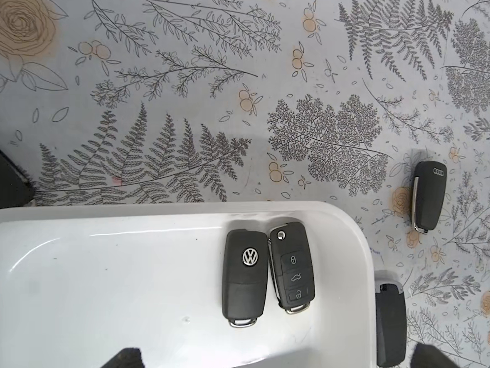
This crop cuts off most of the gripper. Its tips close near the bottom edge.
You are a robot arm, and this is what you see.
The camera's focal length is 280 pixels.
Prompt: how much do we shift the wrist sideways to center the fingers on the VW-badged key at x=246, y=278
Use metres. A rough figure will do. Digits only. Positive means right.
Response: -0.02

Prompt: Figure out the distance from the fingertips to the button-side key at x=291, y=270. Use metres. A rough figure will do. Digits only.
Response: 0.13

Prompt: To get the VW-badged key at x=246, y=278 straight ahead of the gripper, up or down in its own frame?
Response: down

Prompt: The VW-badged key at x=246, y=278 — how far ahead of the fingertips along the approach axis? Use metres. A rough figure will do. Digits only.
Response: 0.10

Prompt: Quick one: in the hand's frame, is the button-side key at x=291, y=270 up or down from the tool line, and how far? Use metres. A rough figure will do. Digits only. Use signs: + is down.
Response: 0.06

